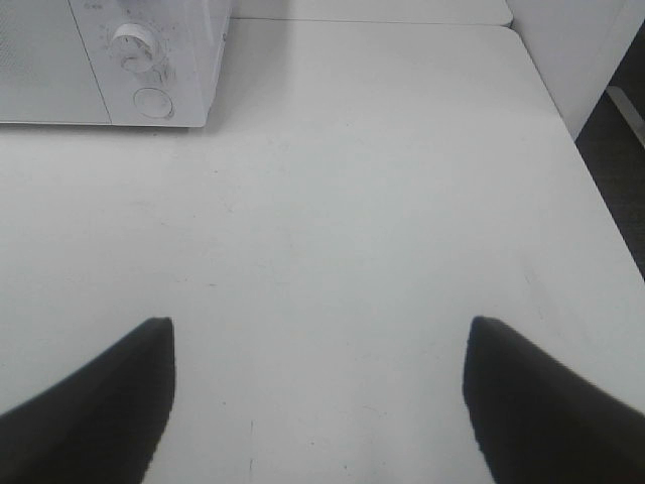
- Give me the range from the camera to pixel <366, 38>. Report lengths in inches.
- 26.0 inches
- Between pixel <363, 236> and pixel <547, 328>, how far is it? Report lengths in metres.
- 0.165 metres
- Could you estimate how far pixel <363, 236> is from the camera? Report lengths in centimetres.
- 45.0 centimetres
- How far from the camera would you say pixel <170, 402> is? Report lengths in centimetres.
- 11.6 centimetres
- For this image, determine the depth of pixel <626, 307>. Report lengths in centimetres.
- 41.6 centimetres
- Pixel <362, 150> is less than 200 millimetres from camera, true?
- No
